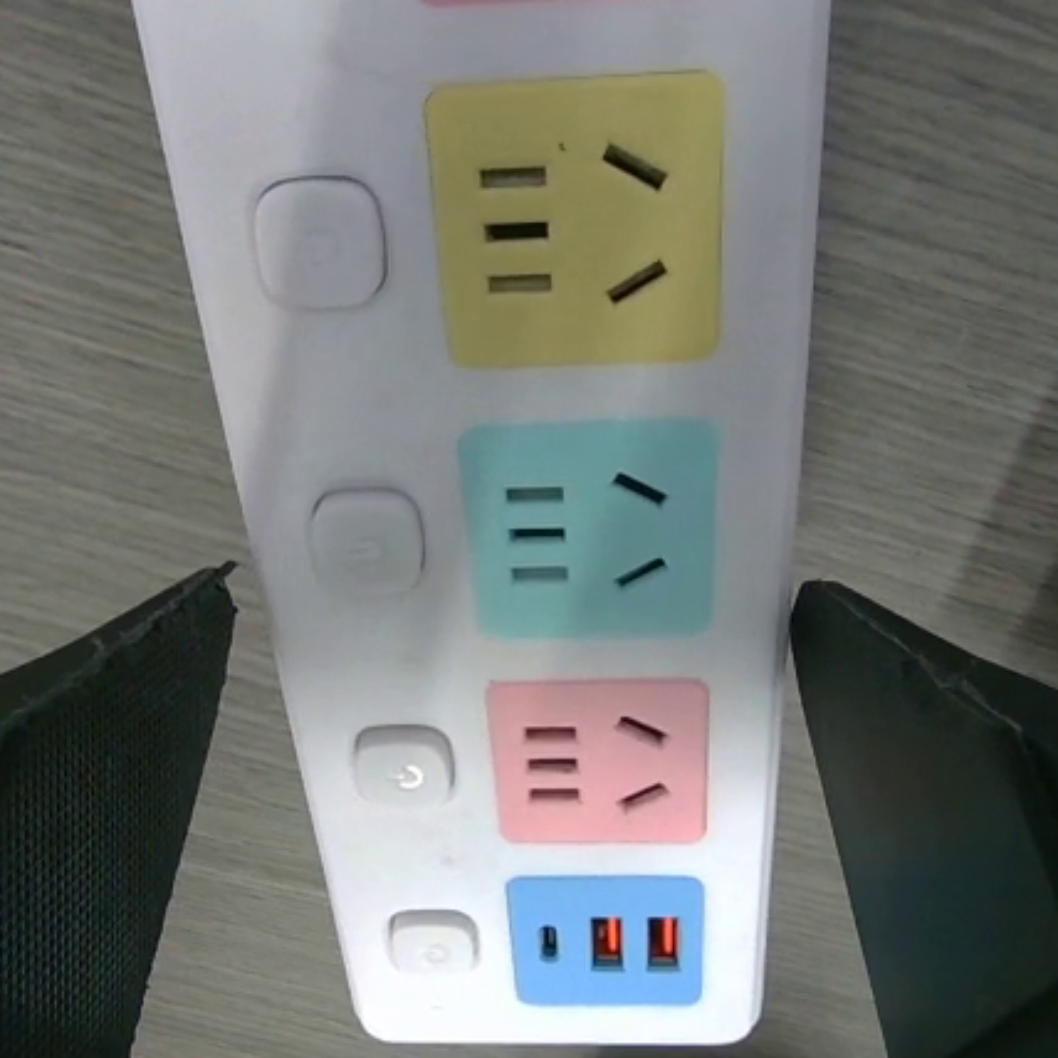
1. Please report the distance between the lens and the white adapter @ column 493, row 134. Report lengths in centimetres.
around 11.0 cm
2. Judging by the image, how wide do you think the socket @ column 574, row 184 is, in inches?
around 1.3 in
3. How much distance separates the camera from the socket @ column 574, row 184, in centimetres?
around 11.2 cm
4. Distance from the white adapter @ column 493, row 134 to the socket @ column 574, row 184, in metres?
around 0.011 m
